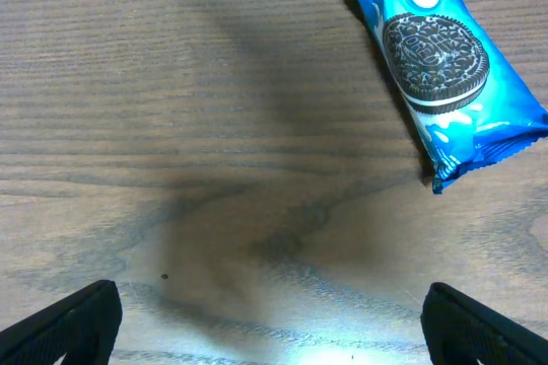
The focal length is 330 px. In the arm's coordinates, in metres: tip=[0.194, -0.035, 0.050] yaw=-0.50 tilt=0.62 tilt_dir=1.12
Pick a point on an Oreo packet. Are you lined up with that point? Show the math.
Oreo packet: at (481, 118)
Where the gripper would land if lowered vertically: (271, 275)
Offset right in the image ≈ 0.082 m
Offset up in the image ≈ 0.065 m
Image right, in the arm's axes = (cos(yaw), sin(yaw)) = (cos(-0.50), sin(-0.50)) = (0.878, -0.479)
Image up, in the arm's axes = (-sin(yaw), cos(yaw)) = (0.479, 0.878)
Move = offset right × image right + offset up × image up = 0.082 × (0.878, -0.479) + 0.065 × (0.479, 0.878) = (0.103, 0.018) m
Goal = tip + move = (0.194, -0.035) + (0.103, 0.018) = (0.297, -0.017) m
Length of the move = √(0.103² + 0.018²) = 0.105 m
Lined up (within 0.02 m)? 0.105 ≥ 0.02, so no
